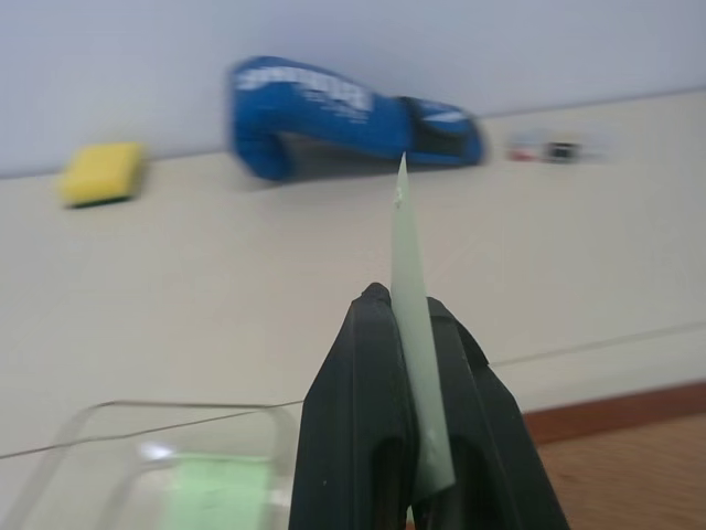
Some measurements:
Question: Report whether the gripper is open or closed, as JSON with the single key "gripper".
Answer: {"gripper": "closed"}

Question: Hey, which is nearer the camera, the point at (x=244, y=118) or the point at (x=274, y=494)?
Answer: the point at (x=274, y=494)

Question: Assess if the point at (x=17, y=446) is at a larger distance from the camera than the green note @ (x=414, y=332). Return a boolean.
Answer: true

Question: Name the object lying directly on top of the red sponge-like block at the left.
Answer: Nothing; the block is yellow, not red.

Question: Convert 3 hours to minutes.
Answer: 180 minutes

Question: how far away is the point at (x=414, y=293) from the camera in this shot
No need to be exact.
Answer: 8 cm

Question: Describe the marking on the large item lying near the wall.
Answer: It has blurry white lettering printed on a blue surface.

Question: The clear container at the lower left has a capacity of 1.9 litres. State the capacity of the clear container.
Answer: The clear container has a capacity of 1.9 litres.

